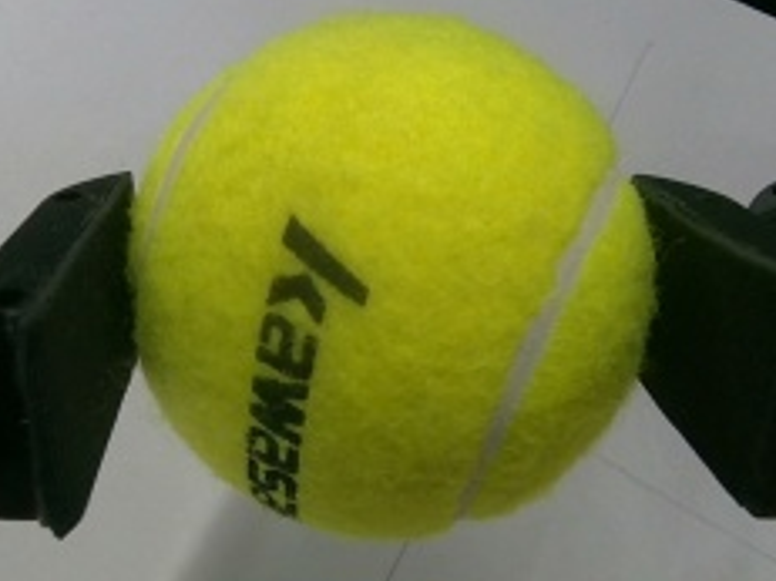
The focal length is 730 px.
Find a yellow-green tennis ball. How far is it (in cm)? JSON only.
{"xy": [394, 253], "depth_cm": 7.6}
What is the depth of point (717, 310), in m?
0.087
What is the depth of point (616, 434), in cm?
19.6
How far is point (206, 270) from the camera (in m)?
0.084
